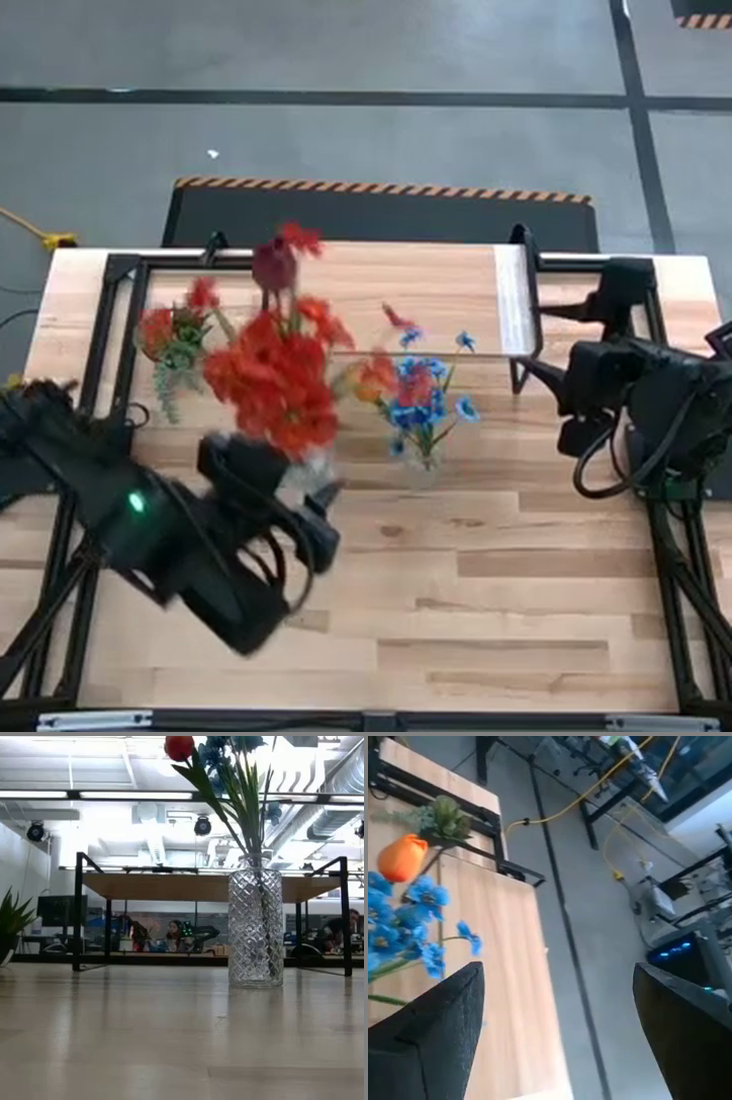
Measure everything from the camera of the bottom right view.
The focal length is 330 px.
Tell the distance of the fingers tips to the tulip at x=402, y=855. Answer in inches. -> 8.3 in
